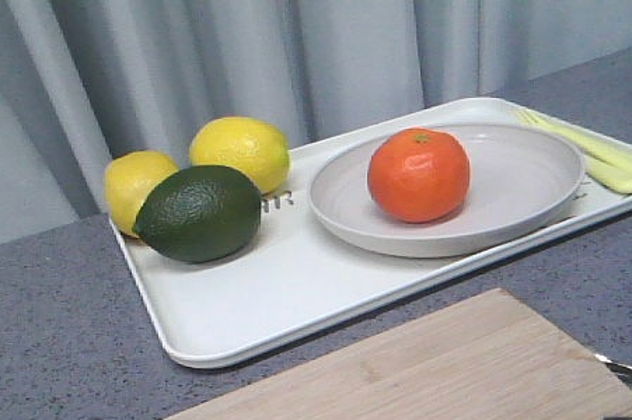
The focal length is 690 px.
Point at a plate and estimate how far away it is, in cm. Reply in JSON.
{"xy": [527, 171], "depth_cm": 53.3}
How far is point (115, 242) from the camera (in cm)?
53.9
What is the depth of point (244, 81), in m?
0.620
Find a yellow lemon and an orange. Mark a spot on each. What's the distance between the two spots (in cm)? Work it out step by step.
Yellow lemon: pixel (244, 143), depth ≈ 52.6 cm
Orange: pixel (419, 171), depth ≈ 45.2 cm
Offset in the image plane ≈ 13.1 cm
Depth offset = 52.6 − 45.2 = 7.4 cm
Distance = √(offset in the image plane² + depth offset²) = √(13.1² + 7.4²) = 15.0 cm
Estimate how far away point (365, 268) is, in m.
0.451
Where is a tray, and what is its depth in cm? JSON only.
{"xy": [219, 314], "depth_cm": 42.9}
